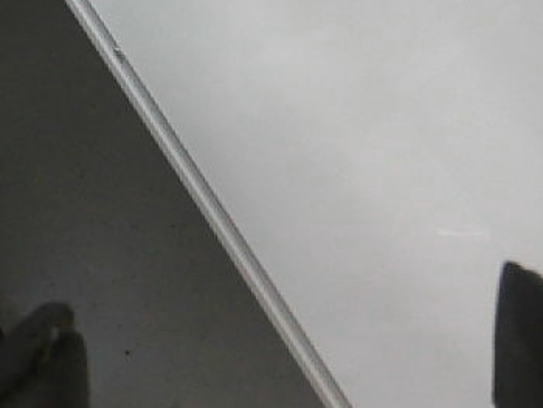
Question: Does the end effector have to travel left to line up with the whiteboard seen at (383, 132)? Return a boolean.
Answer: false

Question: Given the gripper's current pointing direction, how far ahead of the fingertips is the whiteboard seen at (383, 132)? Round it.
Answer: 10in more.

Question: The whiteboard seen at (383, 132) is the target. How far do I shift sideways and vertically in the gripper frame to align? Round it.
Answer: Shift 2in right and 2in down.

